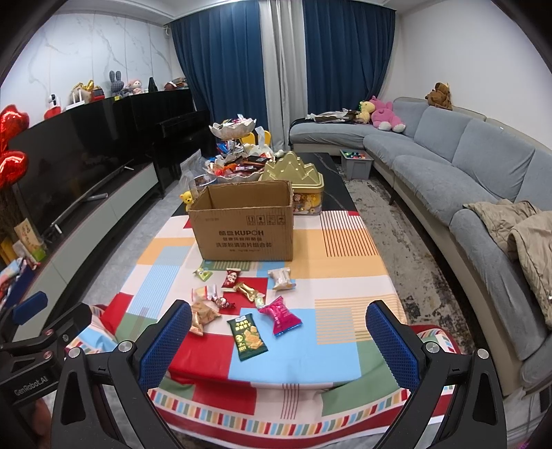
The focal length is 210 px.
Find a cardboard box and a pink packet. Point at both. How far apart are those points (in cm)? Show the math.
Cardboard box: pixel (246, 220), depth ≈ 44.5 cm
Pink packet: pixel (286, 322), depth ≈ 36.5 cm
Offset in the image plane ≈ 20.6 cm
Depth offset = 44.5 - 36.5 = 8.0 cm
Distance = √(offset in the image plane² + depth offset²) = √(20.6² + 8.0²) = 22.1 cm
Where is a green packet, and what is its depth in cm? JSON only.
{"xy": [250, 345], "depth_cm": 34.1}
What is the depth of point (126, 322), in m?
0.378
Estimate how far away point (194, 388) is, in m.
0.330
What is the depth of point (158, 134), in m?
1.521
